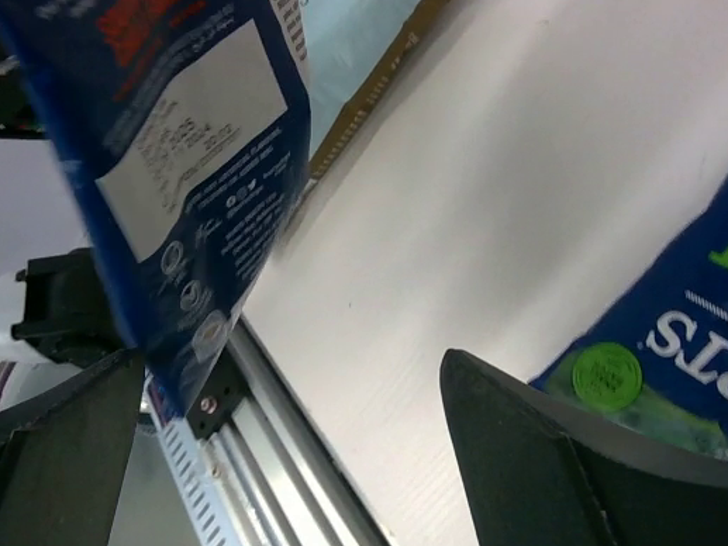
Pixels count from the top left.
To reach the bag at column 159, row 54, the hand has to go left.
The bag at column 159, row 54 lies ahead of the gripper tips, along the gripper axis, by 2.8 cm.
